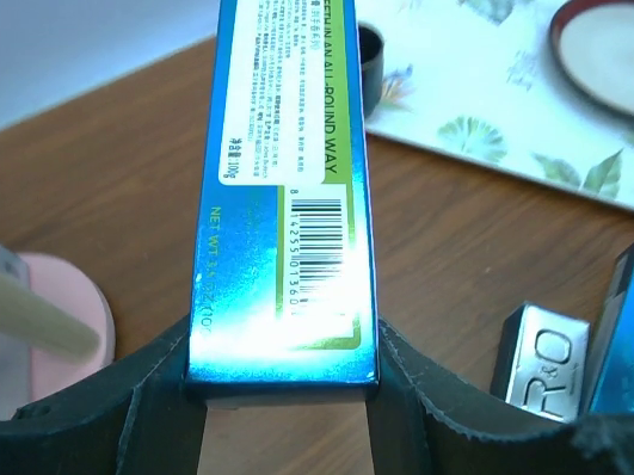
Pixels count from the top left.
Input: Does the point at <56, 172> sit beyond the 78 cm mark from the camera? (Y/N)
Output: N
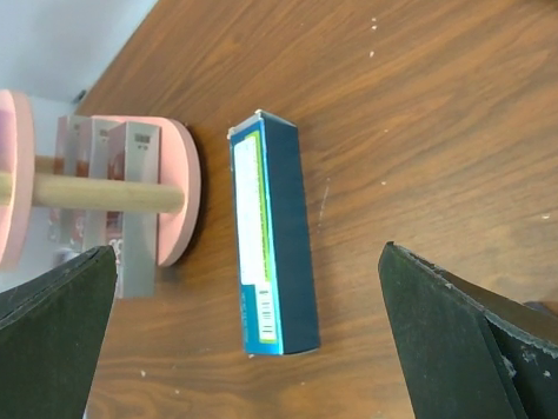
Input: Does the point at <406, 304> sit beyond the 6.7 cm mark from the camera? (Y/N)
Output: Y
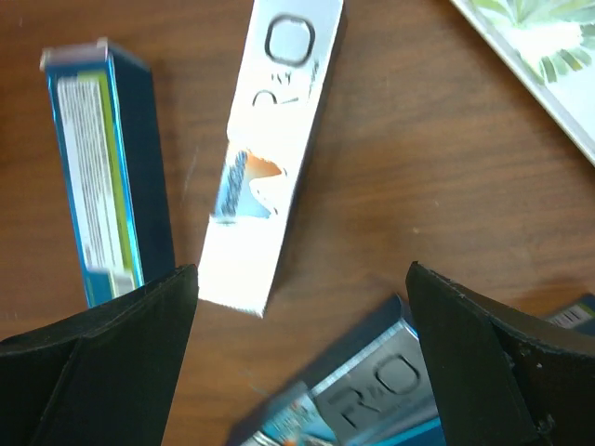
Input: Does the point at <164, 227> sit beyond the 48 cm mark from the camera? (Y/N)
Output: N
